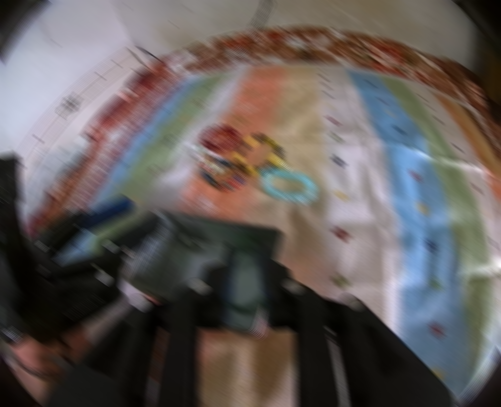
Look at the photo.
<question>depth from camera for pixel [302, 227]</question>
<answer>The camera is 22.7 cm from pixel [302, 227].</answer>
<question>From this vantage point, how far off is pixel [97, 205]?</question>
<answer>Approximately 33.6 cm.</answer>
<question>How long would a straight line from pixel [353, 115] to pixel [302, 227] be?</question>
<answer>roughly 27.0 cm</answer>
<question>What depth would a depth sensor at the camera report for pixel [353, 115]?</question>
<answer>31.7 cm from the camera.</answer>
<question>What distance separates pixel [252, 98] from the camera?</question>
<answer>About 41.8 cm from the camera.</answer>
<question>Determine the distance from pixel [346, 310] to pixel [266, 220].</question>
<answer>I get 18.6 cm.</answer>
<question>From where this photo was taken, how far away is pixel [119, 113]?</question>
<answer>Roughly 61.6 cm.</answer>
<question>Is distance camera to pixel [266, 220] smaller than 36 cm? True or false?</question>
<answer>True</answer>
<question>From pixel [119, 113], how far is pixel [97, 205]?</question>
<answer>About 52.6 cm, straight-line.</answer>
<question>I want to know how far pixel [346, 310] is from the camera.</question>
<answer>6.0 cm from the camera.</answer>
